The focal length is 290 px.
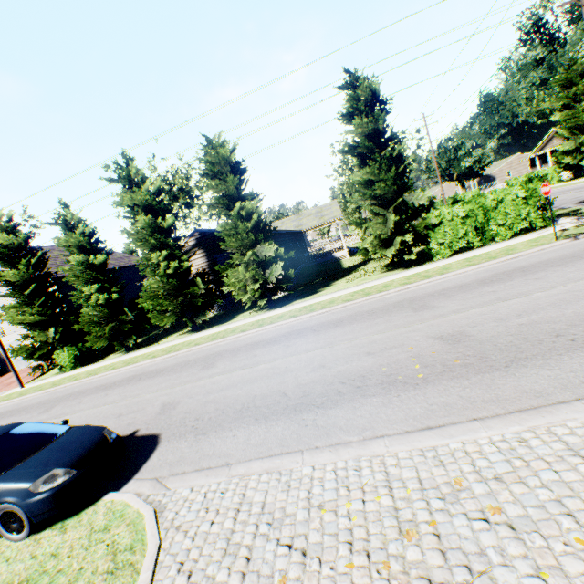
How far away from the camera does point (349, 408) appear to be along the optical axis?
5.59 metres

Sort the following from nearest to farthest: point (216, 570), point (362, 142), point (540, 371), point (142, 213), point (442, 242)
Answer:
point (216, 570) → point (540, 371) → point (362, 142) → point (442, 242) → point (142, 213)

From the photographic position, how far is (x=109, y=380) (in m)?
14.2

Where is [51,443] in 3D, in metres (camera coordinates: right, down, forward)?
(-4.84, 3.06, 5.88)

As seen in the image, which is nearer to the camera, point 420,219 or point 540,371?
point 540,371

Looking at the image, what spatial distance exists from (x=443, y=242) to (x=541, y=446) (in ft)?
44.3

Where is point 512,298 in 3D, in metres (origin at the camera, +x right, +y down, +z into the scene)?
(6.02, 0.19, 7.97)

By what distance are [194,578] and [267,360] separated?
6.32m

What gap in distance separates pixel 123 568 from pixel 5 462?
3.54m

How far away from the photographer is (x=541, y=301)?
23.7 feet

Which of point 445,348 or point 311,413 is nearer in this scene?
point 311,413

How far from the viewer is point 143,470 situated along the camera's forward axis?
19.3 feet

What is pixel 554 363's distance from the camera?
491 centimetres

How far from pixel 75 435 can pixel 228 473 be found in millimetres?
3632

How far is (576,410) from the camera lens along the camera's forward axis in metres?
3.88

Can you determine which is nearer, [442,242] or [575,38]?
[442,242]

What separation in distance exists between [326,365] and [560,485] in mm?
5118

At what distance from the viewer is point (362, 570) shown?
9.43 ft

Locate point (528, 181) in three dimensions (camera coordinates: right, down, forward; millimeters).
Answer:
(12335, -5775, 15211)

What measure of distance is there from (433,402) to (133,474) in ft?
19.5

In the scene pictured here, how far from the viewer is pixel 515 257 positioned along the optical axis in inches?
460

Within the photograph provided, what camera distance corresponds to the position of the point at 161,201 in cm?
1884

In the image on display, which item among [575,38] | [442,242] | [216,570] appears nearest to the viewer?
[216,570]
